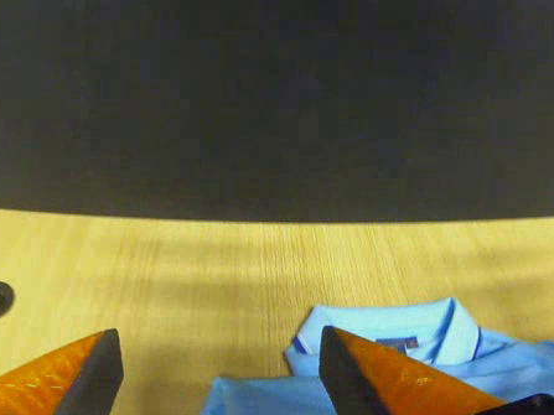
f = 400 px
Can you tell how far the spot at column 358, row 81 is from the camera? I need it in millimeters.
293 millimeters.
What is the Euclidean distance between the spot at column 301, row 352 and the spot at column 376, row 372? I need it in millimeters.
242 millimeters.
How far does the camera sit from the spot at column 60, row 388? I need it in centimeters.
9.2 centimeters.
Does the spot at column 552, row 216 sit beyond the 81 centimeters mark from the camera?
No.
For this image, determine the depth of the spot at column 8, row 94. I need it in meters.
0.264 meters.
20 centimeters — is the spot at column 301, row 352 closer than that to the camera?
No.
